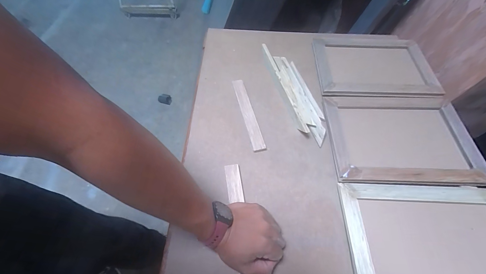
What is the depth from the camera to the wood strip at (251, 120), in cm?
51.0
